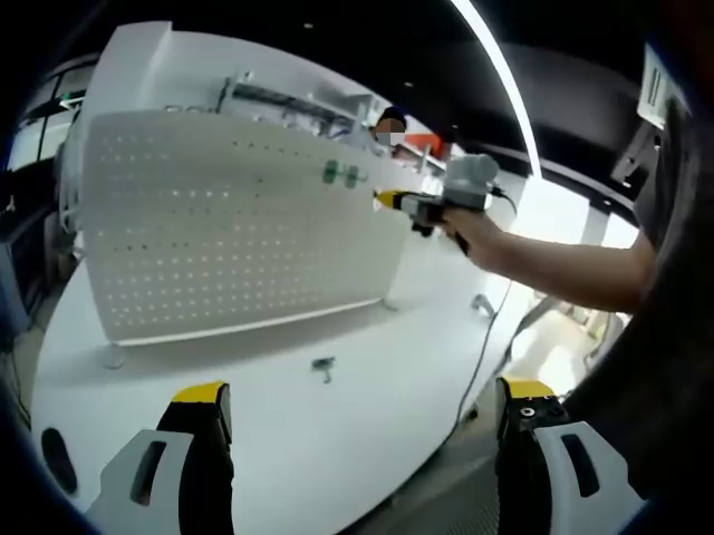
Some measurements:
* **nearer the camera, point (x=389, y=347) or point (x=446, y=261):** point (x=389, y=347)
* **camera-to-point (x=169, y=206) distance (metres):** 0.24
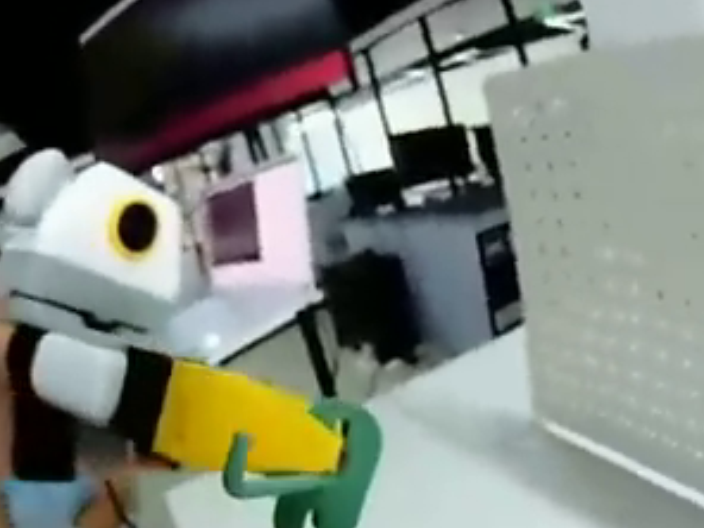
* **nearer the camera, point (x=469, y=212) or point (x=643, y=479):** point (x=643, y=479)
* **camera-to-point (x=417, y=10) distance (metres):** 4.54
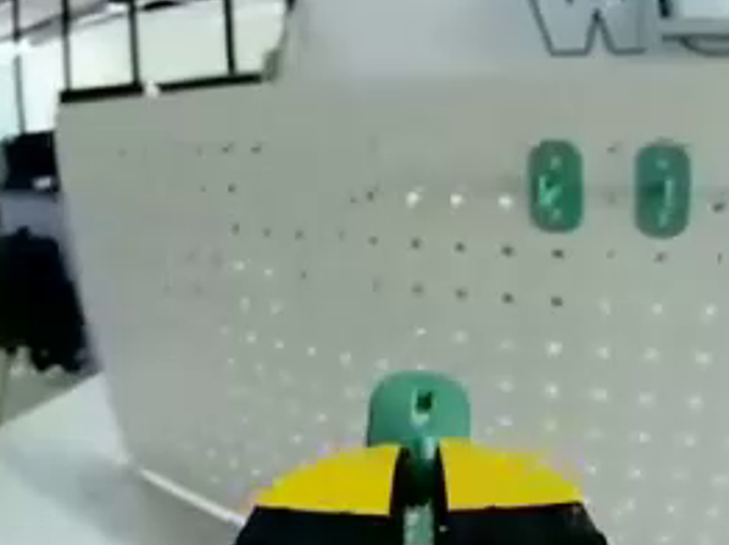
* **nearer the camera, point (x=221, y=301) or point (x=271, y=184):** point (x=271, y=184)
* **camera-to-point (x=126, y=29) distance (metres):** 4.40
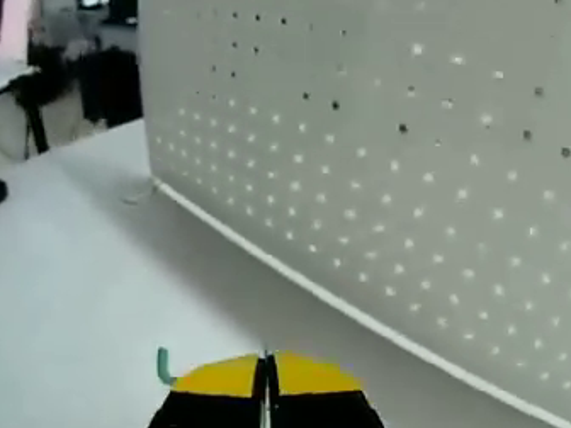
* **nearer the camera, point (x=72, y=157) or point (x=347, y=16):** point (x=347, y=16)
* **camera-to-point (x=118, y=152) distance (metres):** 0.54
